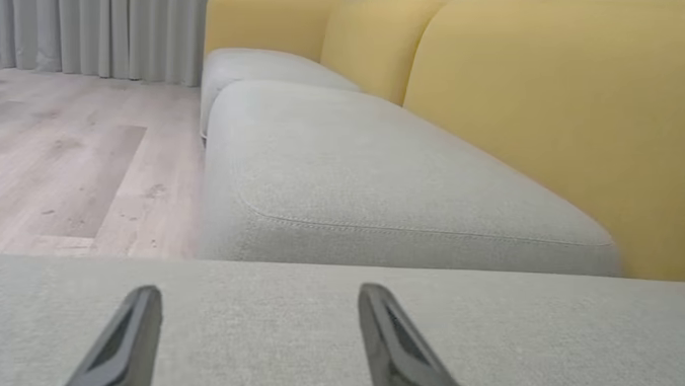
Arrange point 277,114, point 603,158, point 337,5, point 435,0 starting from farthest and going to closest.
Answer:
point 337,5, point 435,0, point 277,114, point 603,158

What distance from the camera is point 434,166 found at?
0.799m

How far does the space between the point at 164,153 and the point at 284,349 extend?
173.4 cm

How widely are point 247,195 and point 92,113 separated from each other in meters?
1.961

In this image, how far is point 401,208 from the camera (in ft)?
2.137

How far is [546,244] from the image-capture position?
68.2cm

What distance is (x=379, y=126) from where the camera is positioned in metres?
1.031

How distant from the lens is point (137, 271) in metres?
0.336

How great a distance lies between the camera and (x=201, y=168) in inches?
69.69

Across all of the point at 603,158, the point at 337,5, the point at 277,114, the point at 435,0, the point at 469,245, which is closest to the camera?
the point at 469,245

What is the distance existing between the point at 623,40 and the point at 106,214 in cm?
115.9

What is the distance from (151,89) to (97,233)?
7.134 feet

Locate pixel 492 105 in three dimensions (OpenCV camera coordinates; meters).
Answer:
(0.322, -0.186, 1.188)

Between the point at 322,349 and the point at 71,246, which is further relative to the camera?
the point at 71,246

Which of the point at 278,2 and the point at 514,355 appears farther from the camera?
the point at 278,2

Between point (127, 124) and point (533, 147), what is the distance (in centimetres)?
177.1

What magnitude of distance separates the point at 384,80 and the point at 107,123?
1.241 metres

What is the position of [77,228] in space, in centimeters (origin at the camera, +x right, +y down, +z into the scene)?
(-65.8, 8.2, 114.9)

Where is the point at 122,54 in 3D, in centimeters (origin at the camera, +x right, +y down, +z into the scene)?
(-147.9, -94.5, 327.6)

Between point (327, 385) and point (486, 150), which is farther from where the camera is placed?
point (486, 150)

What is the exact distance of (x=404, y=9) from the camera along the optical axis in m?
1.767

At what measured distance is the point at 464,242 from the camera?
2.119 ft

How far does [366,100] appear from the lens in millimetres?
1378
